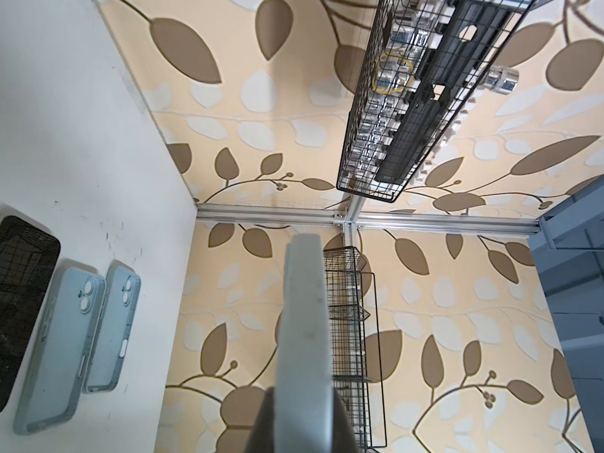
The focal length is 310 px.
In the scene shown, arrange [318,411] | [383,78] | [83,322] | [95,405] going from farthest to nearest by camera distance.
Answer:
[95,405] > [83,322] > [383,78] > [318,411]

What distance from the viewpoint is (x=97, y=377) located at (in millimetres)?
395

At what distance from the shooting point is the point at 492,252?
2.844 feet

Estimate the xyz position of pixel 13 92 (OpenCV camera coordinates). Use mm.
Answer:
(-249, -108, 268)

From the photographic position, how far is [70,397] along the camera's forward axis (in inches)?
13.72

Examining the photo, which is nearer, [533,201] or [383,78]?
[383,78]

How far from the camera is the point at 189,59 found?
47.3 cm

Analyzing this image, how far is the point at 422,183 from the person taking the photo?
0.738 metres

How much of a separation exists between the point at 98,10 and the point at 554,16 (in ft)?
1.902

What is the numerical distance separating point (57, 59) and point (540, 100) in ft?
2.253

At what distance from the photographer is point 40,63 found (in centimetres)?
29.4

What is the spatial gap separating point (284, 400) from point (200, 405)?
732mm

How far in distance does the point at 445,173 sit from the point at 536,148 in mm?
171

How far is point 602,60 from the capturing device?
462 millimetres

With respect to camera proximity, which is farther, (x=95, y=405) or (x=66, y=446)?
(x=95, y=405)

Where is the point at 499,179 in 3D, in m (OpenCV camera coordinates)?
(0.459, -0.102, 0.718)

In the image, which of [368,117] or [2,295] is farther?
[368,117]

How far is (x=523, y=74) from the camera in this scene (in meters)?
0.485

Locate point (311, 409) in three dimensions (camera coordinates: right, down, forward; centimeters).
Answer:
(0.2, 3.4, 6.2)

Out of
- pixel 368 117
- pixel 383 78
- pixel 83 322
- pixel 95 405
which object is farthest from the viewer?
pixel 95 405

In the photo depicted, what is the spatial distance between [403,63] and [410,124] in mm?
76

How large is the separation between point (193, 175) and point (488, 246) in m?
0.811

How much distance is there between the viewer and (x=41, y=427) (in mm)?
306
